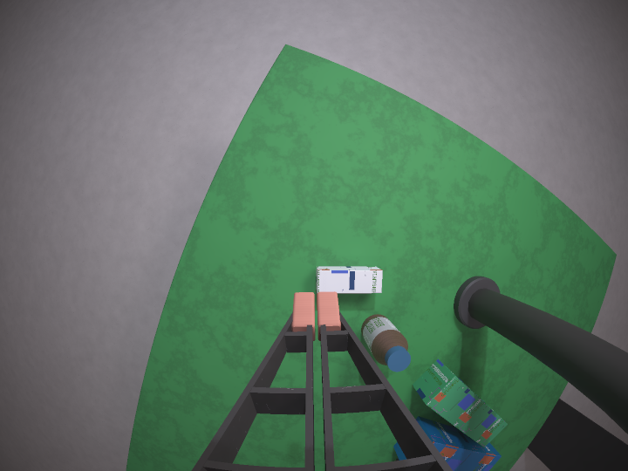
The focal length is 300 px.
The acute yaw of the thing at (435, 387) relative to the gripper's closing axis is 45°.
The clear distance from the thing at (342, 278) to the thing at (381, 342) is 4.3 centimeters.
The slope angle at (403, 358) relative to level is 0°.
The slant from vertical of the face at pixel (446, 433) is 0°.
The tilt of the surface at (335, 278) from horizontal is 0°.
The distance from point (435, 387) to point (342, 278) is 23.8 centimeters.
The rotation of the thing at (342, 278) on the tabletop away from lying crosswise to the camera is 1°.
